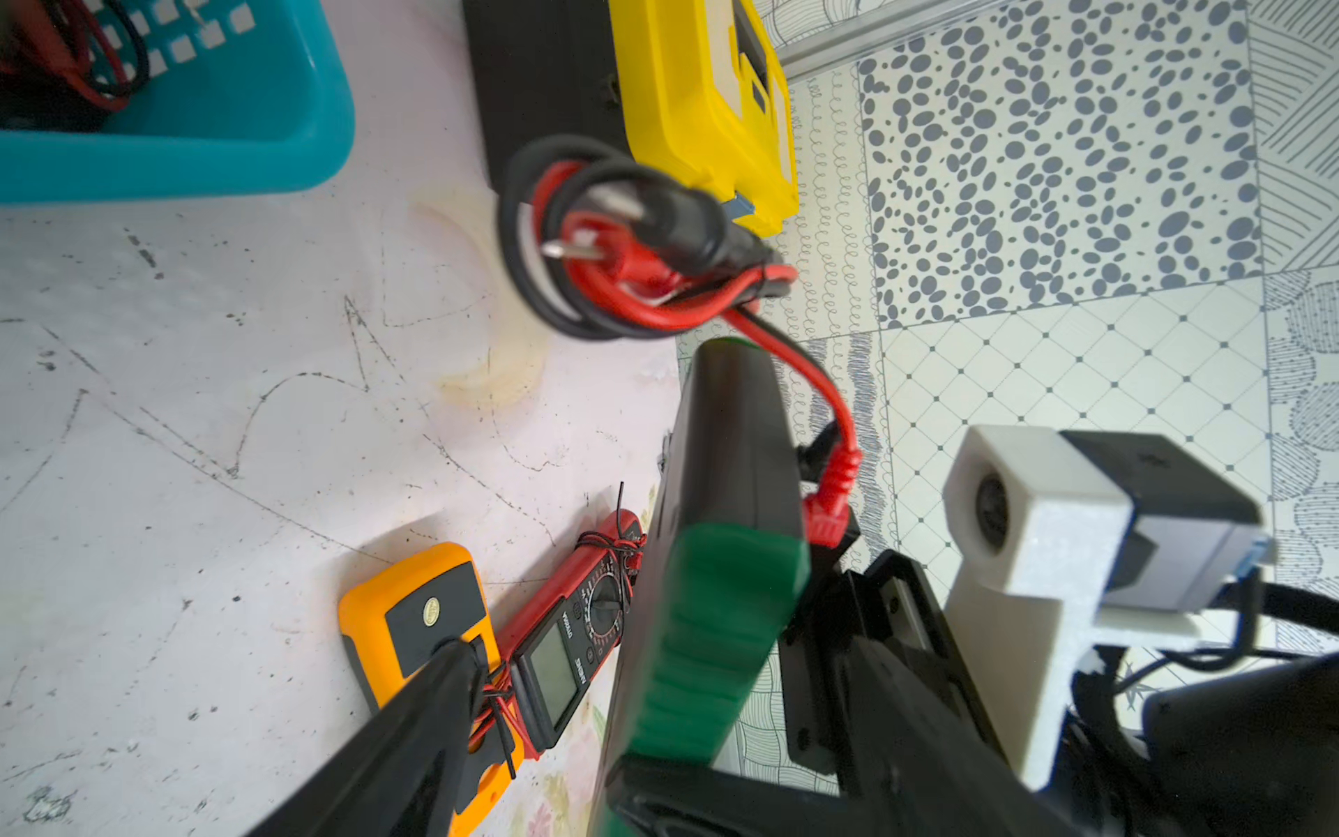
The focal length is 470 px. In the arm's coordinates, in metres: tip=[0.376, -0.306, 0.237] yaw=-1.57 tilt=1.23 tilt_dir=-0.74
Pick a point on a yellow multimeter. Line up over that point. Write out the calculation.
Yellow multimeter: at (420, 605)
Going straight down, the gripper lands at: (661, 673)
Gap right in the image: about 0.085 m (measured in the arm's xy plane; from this camera angle, the point appears left of the landing spot)
Gap up in the image: about 0.001 m
Image right, in the arm's axes = (cos(yaw), sin(yaw)) = (cos(-1.57), sin(-1.57)) = (0.001, -1.000)
Image up, in the arm's axes = (-sin(yaw), cos(yaw)) = (1.000, 0.001)
Move = gap right * image right + gap up * image up = 0.085 * (0.001, -1.000) + 0.001 * (1.000, 0.001) = (0.001, -0.085) m
Goal = tip + move = (0.376, -0.306) + (0.001, -0.085) = (0.377, -0.391) m
Length of the move = sqrt(0.001^2 + (-0.085)^2) = 0.085 m
Lined up before the move (within 0.02 m)? 0.085 >= 0.02, so no
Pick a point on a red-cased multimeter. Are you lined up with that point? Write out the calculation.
Red-cased multimeter: at (555, 643)
Going straight down, the gripper lands at: (661, 673)
Gap right in the image: about 0.204 m (measured in the arm's xy plane; from this camera angle, the point appears left of the landing spot)
Gap up in the image: about -0.032 m (measured in the arm's xy plane; from this camera angle, the point appears above the landing spot)
Image right, in the arm's axes = (cos(yaw), sin(yaw)) = (cos(-1.57), sin(-1.57)) = (0.001, -1.000)
Image up, in the arm's axes = (-sin(yaw), cos(yaw)) = (1.000, 0.001)
Move = gap right * image right + gap up * image up = 0.204 * (0.001, -1.000) + (-0.032) * (1.000, 0.001) = (-0.032, -0.204) m
Goal = tip + move = (0.376, -0.306) + (-0.032, -0.204) = (0.344, -0.510) m
Length of the move = sqrt((-0.032)^2 + (-0.204)^2) = 0.206 m
Lined up (within 0.02 m)? 0.206 >= 0.02, so no
